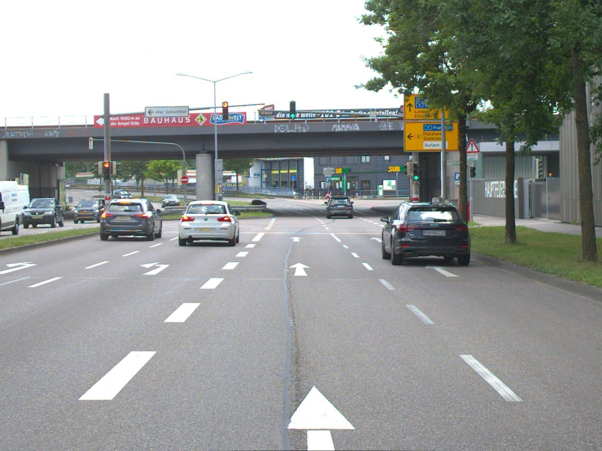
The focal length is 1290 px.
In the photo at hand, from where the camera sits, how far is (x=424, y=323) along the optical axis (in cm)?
1583

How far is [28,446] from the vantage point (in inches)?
310

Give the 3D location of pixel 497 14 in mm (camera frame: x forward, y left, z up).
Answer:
(29020, -4441, 4722)

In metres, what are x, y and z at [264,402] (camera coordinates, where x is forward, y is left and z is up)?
(9.58, 0.27, -1.31)

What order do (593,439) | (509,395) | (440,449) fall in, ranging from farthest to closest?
1. (509,395)
2. (593,439)
3. (440,449)

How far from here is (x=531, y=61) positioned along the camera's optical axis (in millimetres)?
29296

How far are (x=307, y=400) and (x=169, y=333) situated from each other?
4.84 metres

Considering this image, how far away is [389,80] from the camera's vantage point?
44463 mm

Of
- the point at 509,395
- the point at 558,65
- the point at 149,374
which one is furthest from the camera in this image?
the point at 558,65

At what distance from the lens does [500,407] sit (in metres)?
9.47

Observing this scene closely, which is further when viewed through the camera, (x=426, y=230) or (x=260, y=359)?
(x=426, y=230)

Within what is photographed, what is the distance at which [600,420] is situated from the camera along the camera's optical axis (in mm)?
8935

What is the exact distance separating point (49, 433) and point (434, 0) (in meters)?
19.2

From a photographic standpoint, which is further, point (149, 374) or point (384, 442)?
point (149, 374)

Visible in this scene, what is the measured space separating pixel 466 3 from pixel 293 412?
16359 millimetres

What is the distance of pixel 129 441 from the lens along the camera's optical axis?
812 cm

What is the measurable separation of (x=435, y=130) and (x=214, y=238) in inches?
812

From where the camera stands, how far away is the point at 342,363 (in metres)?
11.9

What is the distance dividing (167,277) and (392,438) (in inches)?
639

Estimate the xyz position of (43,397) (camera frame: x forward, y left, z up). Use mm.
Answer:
(9832, 1963, -1299)

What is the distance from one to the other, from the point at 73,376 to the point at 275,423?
2893 millimetres

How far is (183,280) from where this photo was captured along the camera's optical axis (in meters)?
23.2

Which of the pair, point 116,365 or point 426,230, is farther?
point 426,230
